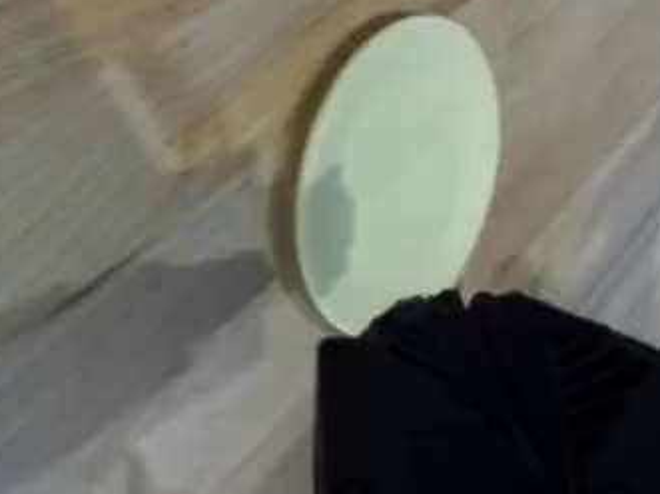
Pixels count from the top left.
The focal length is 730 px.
Between the point at (487, 94) and the point at (276, 301), the one that comes first in depth is the point at (276, 301).
Of the point at (459, 249) and the point at (278, 329), nearest the camera position is the point at (278, 329).
The point at (288, 349) sits 244 mm from the camera.
The point at (276, 361) has a depth from the camera of 240 mm.
From the viewpoint of this photo, the point at (28, 48) is 152 mm away.
The real-world distance between the point at (487, 94) and the point at (28, 48) is approximately 182 mm.
